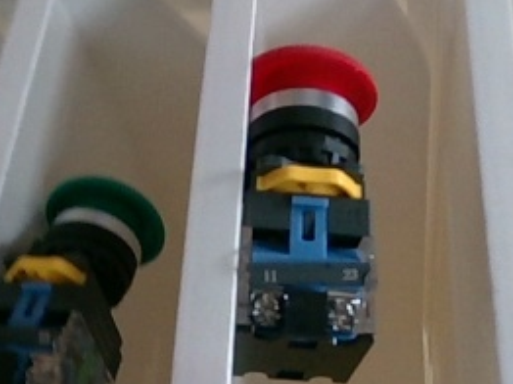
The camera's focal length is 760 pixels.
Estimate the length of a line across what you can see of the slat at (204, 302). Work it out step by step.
True size ≈ 1.2 cm
Opposite edges: (178, 301), (236, 305)
Size in the image = sqrt((236 - 178)^2 + (305 - 301)^2) = 58 px
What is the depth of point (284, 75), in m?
0.19
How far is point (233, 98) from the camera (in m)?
0.18
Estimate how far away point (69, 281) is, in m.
0.19
